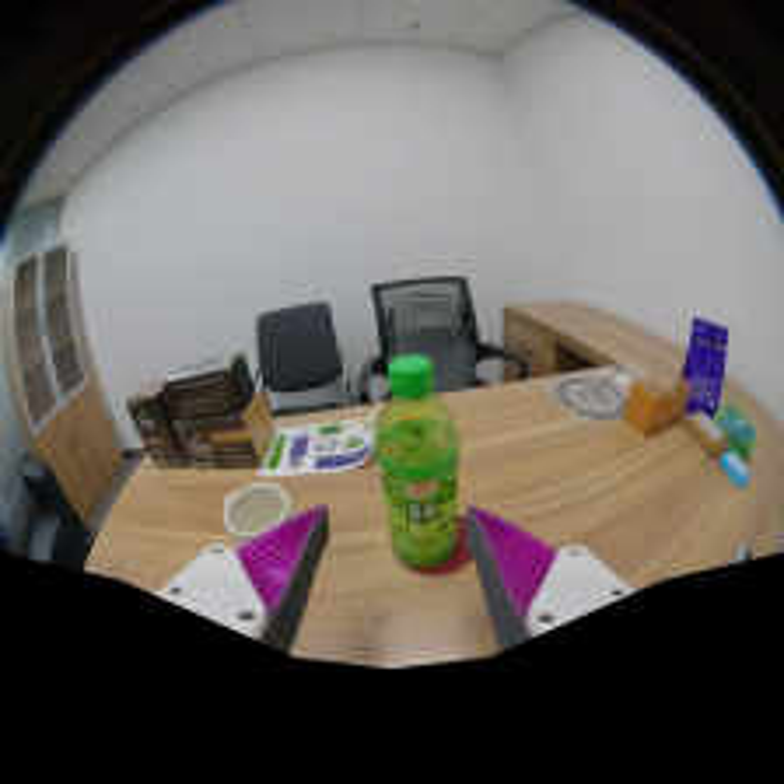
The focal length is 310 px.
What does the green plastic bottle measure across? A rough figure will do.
About 2 inches.

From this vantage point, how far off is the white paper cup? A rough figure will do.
Somewhere near 11 inches.

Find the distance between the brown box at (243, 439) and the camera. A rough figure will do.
I'd say 16 inches.

